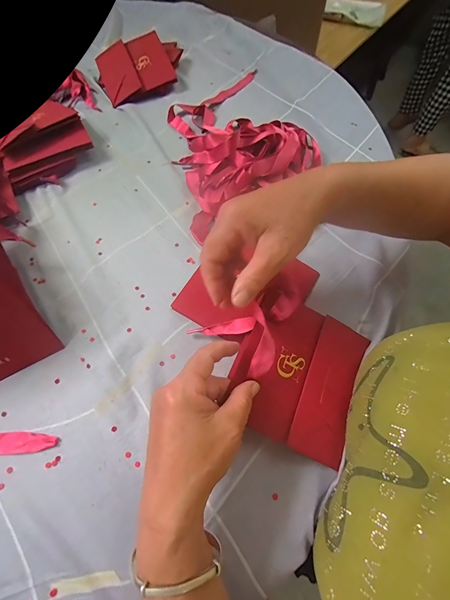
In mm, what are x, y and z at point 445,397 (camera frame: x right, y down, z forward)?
(154, 68, 185)

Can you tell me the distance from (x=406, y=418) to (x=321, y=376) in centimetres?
8.0

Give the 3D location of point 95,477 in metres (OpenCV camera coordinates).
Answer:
(-0.128, 0.174, 0.259)

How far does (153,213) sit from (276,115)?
0.324m

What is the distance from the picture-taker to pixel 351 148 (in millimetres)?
452

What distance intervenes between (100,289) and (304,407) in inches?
11.24

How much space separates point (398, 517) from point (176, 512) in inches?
6.10

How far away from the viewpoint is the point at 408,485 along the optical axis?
7.48 inches

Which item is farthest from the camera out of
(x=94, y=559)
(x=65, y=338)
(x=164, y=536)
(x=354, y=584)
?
(x=65, y=338)

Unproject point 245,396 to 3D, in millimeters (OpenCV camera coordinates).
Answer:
(17, 80, 220)

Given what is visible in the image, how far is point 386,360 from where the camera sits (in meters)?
0.235

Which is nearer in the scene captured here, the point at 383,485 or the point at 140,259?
the point at 383,485

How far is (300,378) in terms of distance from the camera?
26.5 centimetres

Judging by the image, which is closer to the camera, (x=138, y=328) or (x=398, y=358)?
(x=398, y=358)

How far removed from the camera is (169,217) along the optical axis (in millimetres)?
399

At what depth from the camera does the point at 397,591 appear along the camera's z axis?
0.167 m

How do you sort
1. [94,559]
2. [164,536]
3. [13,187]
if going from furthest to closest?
[13,187] > [94,559] > [164,536]

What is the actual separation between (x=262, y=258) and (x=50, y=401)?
0.278 m

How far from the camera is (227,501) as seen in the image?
248 mm

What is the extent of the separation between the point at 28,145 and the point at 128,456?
1.696 feet

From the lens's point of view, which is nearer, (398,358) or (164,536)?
(164,536)

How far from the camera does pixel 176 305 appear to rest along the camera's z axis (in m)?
0.333

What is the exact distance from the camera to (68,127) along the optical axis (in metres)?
0.470
